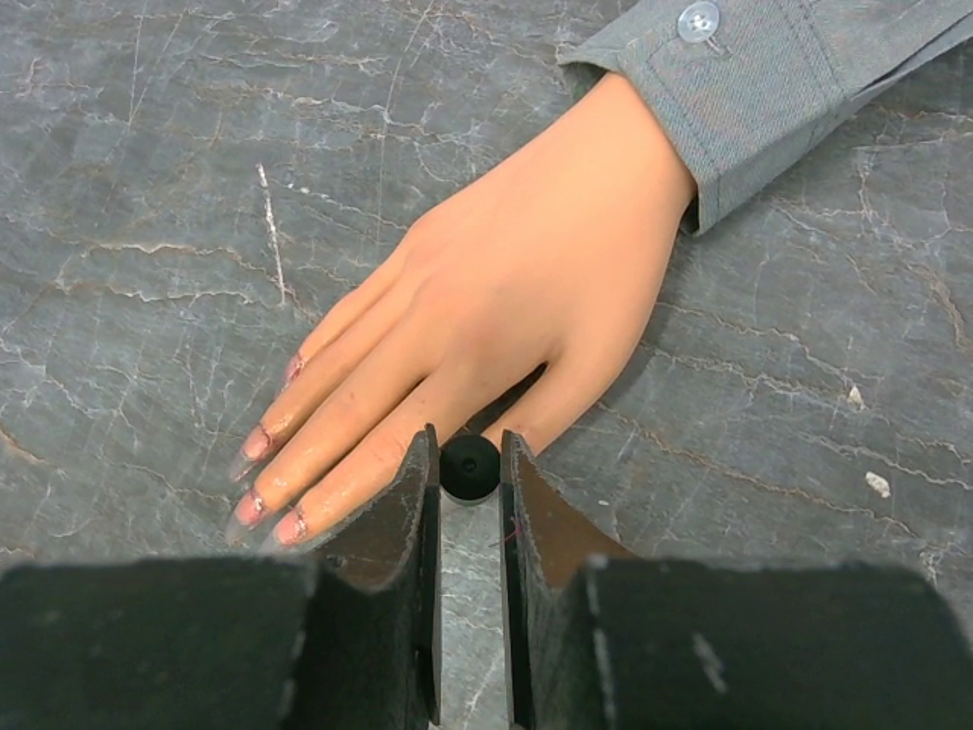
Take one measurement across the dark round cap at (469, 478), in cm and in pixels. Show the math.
True size ≈ 1.5 cm
Edge pixels: (469, 435), (469, 505)
Apparent size = 505 - 435 = 70 px
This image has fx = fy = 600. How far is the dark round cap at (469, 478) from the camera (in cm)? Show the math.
Depth = focal length * true size / apparent size = 600 * 1.5 / 70 = 12.9 cm
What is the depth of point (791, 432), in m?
0.183
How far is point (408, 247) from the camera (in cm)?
20.3
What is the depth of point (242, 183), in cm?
24.9
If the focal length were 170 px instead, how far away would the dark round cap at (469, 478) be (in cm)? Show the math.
Depth = focal length * true size / apparent size = 170 * 1.5 / 70 = 3.6 cm
